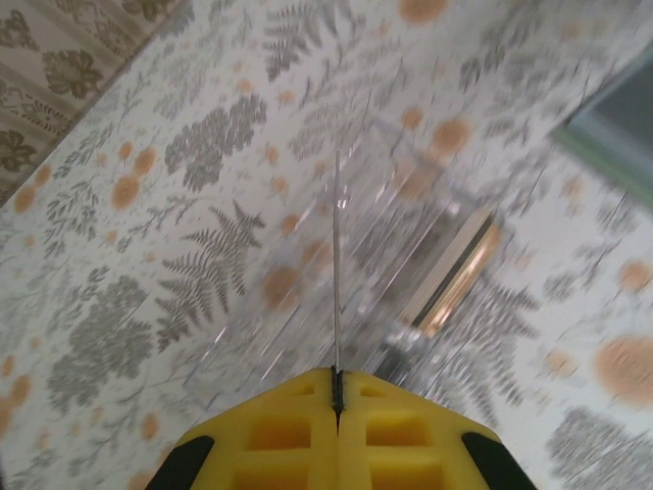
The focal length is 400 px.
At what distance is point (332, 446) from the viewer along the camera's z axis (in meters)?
0.061

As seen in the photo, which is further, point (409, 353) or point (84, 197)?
point (84, 197)

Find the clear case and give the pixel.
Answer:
(408, 234)

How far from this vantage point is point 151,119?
0.462m

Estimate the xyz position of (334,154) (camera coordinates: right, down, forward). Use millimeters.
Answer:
(4, -82, 358)

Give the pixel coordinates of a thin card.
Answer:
[337, 266]

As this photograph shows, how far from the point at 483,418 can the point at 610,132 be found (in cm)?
21.4

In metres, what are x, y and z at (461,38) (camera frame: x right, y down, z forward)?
(0.114, -0.179, 0.341)

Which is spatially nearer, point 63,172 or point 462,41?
point 462,41

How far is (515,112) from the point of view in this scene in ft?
1.006

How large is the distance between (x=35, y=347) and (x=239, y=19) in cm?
43.4

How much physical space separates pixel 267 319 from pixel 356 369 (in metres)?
0.088

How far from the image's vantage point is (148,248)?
411mm

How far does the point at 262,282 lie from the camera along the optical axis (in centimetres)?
35.1

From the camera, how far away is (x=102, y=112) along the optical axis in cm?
50.1

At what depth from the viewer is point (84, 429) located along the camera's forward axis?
15.02 inches

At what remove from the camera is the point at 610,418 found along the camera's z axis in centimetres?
23.7

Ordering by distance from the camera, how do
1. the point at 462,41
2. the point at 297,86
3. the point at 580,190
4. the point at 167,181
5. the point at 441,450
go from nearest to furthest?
the point at 441,450
the point at 580,190
the point at 462,41
the point at 297,86
the point at 167,181

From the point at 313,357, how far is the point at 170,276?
17.3 cm
